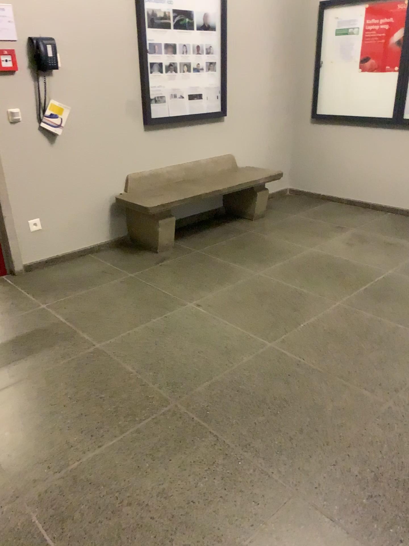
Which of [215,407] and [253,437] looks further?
[215,407]

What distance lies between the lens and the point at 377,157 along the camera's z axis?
4.60 meters

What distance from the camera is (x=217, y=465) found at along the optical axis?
5.69ft

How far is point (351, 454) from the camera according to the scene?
1771mm

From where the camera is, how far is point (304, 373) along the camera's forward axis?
2266mm

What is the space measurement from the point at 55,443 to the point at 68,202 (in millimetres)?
2214

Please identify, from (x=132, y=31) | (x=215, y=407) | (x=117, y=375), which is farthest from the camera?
(x=132, y=31)

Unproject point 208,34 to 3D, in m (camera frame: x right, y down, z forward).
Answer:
(0.05, -2.11, 4.11)

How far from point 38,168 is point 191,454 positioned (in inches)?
96.9

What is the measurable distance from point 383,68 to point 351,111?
488 mm

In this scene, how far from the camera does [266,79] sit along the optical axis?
15.4ft

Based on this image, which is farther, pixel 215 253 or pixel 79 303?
pixel 215 253

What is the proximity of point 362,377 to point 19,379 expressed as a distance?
1.69 m

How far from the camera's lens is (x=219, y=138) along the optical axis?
4.55 m

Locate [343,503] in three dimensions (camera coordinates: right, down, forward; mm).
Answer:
(485, 822, 1576)

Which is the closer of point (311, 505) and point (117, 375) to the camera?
point (311, 505)

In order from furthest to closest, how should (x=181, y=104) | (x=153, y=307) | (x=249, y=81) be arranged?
(x=249, y=81), (x=181, y=104), (x=153, y=307)

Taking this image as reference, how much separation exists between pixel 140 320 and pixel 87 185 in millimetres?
1462

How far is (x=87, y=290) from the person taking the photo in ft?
10.5

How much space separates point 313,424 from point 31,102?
2.81 m

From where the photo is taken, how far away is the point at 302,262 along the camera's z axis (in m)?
3.58

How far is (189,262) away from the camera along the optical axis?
3.64m

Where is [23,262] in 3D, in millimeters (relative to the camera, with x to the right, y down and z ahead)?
(-1379, -36, 3465)
